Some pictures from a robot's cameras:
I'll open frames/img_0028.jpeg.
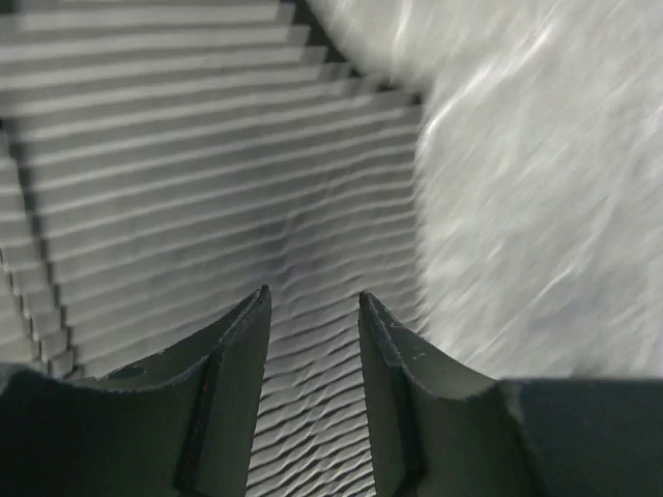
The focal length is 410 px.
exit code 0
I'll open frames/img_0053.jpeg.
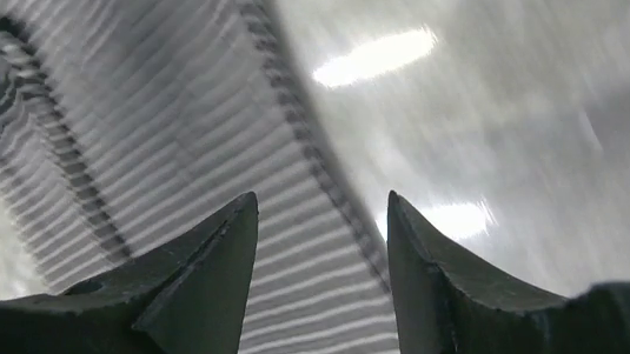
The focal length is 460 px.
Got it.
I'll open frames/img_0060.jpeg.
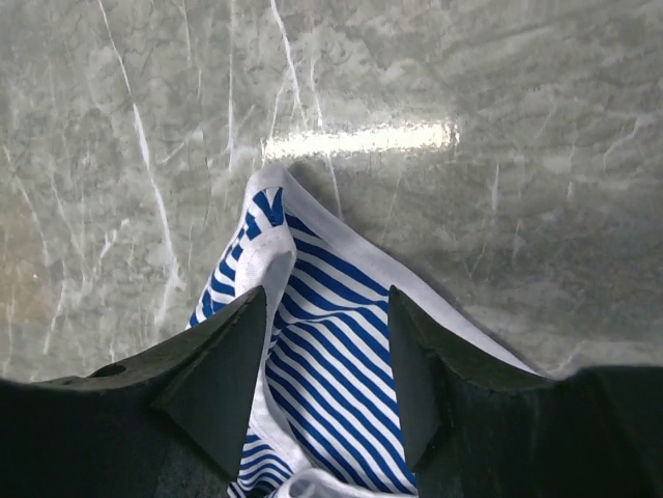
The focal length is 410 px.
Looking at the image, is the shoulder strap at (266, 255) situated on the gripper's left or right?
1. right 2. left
2.

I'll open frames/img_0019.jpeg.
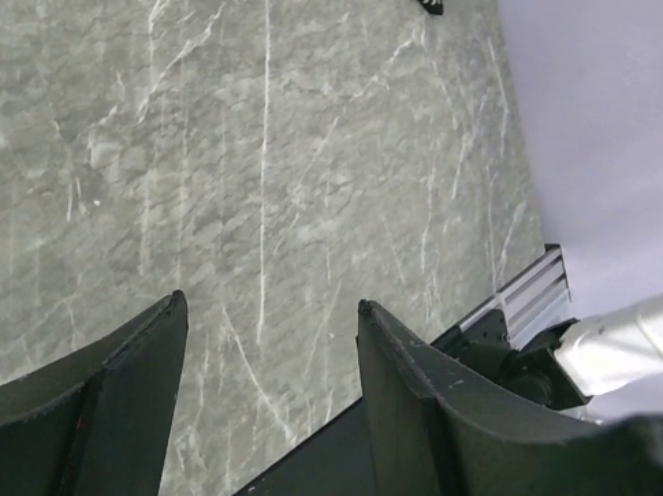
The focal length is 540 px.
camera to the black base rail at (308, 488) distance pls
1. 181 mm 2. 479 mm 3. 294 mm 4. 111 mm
2.

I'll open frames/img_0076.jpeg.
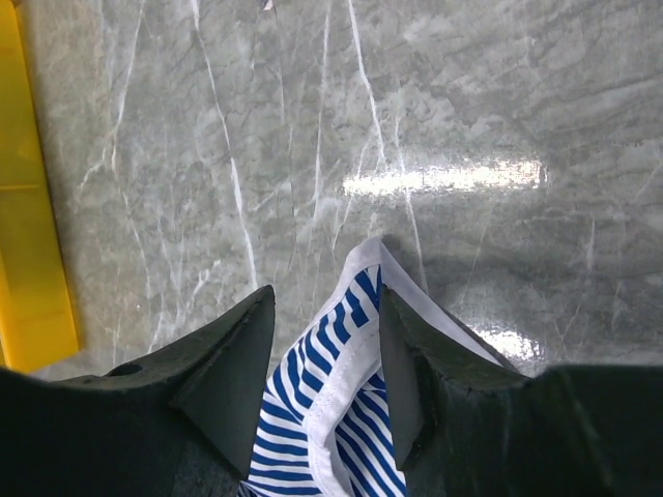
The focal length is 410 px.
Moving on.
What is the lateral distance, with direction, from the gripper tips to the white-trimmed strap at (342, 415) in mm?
7 mm right

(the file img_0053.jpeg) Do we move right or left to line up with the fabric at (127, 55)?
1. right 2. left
2.

